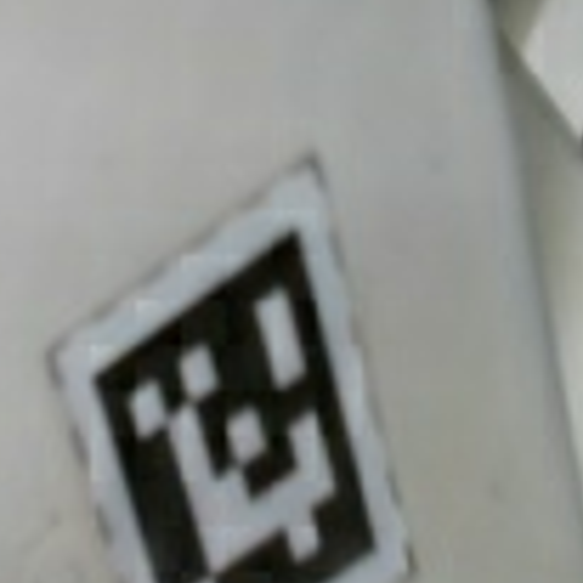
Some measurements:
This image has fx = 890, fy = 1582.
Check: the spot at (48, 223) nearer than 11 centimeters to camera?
yep
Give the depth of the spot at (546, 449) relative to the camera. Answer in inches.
It's roughly 3.3 inches from the lens.
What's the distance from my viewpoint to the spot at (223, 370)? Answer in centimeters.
Somewhere near 8.1 centimeters.
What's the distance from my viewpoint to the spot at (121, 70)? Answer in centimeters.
Somewhere near 7.6 centimeters.
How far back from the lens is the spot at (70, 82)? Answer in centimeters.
It's about 7.6 centimeters away.
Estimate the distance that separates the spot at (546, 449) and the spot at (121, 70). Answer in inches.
Close to 1.7 inches.
